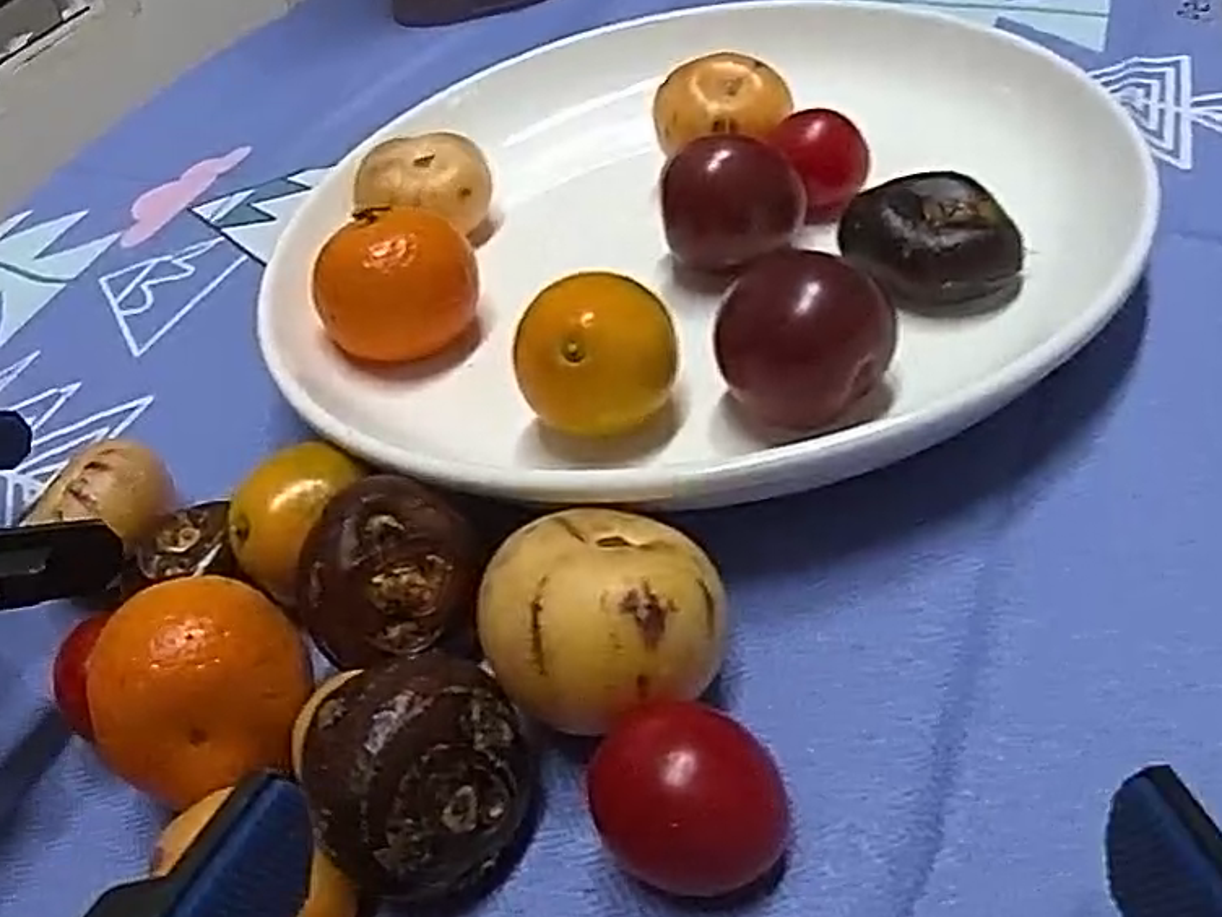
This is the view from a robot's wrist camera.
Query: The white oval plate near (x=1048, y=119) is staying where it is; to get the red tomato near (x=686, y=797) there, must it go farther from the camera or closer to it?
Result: Farther.
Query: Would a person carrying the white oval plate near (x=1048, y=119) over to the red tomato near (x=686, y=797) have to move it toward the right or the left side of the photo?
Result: Left.
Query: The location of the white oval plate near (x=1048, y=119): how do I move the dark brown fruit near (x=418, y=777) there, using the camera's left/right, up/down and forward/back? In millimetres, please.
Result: 153 mm to the right, 164 mm up, 133 mm forward.
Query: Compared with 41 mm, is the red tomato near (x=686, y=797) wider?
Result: No.
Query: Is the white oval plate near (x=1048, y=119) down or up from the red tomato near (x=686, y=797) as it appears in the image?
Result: Up.
